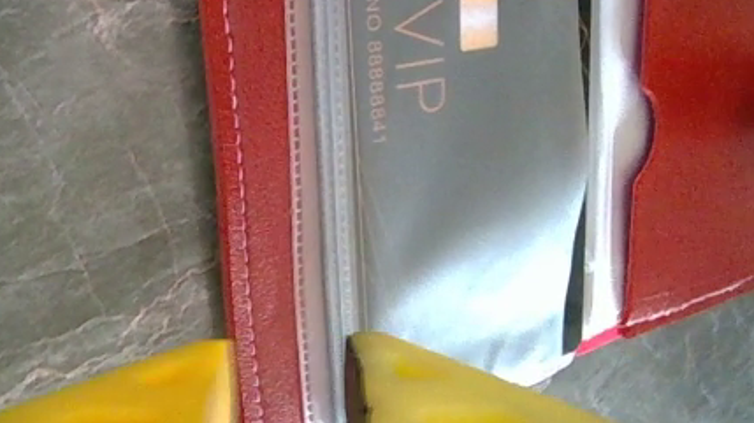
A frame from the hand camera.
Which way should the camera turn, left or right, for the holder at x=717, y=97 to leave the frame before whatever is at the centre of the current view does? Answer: left
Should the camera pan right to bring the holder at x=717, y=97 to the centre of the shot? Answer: yes
